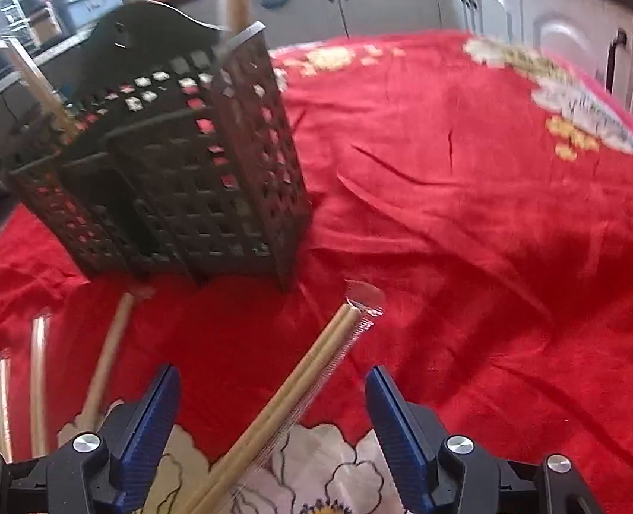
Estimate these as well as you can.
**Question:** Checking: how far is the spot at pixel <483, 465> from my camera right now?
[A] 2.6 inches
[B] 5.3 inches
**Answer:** A

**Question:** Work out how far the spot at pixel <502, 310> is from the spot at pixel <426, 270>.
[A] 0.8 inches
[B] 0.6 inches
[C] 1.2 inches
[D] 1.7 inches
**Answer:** D

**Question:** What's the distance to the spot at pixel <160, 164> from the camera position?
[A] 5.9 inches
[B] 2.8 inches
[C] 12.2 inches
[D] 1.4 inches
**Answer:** A

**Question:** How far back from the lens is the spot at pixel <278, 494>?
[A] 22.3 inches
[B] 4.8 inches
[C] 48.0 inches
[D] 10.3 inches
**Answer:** B

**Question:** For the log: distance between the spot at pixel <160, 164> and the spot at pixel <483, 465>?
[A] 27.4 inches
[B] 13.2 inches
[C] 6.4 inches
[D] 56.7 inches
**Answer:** C

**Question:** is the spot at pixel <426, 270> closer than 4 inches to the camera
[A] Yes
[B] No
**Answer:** B

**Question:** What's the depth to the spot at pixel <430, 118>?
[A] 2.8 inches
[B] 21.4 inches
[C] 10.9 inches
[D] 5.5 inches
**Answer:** C

